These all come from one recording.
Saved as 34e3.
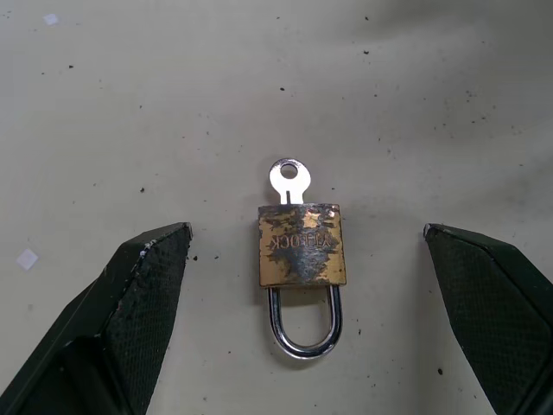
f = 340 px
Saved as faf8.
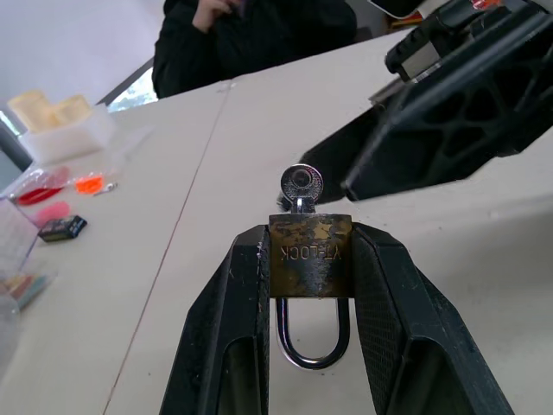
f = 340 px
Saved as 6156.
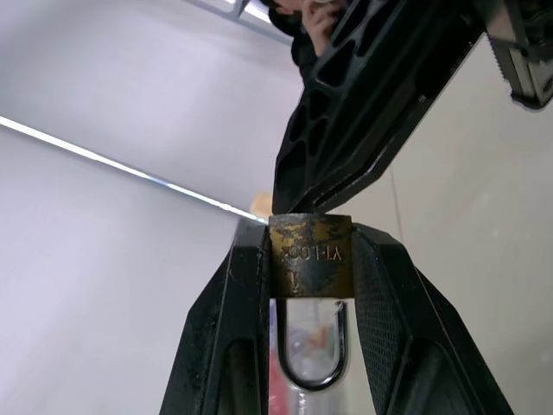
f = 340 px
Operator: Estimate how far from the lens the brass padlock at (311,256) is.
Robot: 9.4 cm
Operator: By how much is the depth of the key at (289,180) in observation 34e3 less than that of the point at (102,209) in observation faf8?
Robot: 31.2 cm
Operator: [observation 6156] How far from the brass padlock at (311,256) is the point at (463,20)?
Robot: 6.8 cm
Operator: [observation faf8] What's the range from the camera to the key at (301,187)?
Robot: 10.3 cm
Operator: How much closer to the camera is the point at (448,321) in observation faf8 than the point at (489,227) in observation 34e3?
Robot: 4.4 cm
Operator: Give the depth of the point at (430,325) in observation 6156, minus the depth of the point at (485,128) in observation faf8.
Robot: -2.3 cm
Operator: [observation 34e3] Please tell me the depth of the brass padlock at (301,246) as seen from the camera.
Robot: 9.3 cm
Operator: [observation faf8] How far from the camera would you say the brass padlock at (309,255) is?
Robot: 9.3 cm
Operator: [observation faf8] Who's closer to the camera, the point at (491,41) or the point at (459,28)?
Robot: the point at (491,41)
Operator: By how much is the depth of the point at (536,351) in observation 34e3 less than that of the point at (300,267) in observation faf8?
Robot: 3.3 cm
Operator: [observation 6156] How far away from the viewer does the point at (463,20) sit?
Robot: 7.8 cm
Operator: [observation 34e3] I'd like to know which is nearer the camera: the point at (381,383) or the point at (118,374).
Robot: the point at (118,374)
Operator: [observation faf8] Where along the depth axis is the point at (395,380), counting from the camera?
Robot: 6.2 cm
